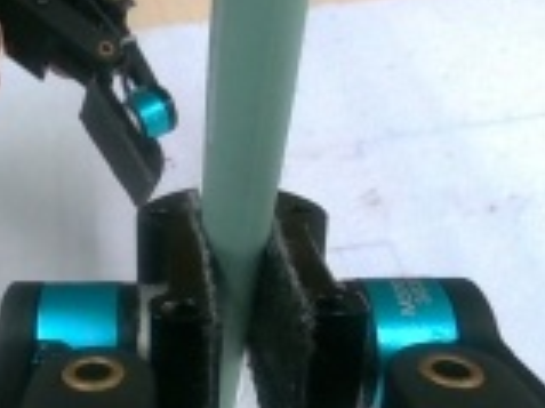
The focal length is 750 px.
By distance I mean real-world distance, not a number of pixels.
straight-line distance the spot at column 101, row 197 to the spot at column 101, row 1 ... 16 cm
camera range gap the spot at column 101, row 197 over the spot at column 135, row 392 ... 31 cm
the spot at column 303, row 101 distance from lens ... 43 cm
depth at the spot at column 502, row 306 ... 33 cm
